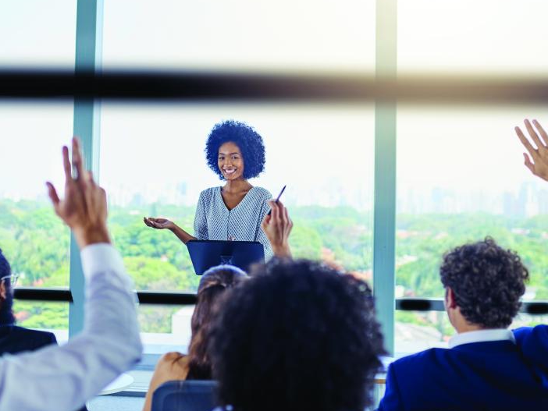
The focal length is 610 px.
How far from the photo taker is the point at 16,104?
14.6 ft

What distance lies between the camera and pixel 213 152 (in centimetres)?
402

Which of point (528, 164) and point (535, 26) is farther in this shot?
point (535, 26)

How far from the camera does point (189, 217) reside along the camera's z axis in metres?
4.36

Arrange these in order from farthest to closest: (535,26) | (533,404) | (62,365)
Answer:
1. (535,26)
2. (533,404)
3. (62,365)

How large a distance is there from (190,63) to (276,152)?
880 mm

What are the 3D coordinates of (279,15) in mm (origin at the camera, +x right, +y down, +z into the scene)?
(35, -1313, 4245)

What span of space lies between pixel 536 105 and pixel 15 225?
12.4 ft

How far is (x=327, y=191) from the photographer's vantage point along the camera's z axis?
4.26 m

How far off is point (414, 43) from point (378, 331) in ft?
11.4

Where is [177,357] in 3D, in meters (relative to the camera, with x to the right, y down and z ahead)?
(-0.28, 0.44, 1.75)

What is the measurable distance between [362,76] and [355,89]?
10 cm

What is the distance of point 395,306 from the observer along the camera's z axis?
415cm

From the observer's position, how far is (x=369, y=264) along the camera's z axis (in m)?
4.23

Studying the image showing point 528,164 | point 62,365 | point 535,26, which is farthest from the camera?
point 535,26

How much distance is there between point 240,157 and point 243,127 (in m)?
0.28

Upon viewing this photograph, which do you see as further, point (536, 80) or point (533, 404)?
point (536, 80)

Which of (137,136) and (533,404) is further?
(137,136)

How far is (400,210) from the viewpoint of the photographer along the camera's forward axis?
4.20 metres

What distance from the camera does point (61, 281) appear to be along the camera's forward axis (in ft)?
14.2

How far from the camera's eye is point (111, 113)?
439 cm

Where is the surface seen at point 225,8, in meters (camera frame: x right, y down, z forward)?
(-0.34, -1.39, 4.30)

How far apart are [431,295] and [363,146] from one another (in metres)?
1.11
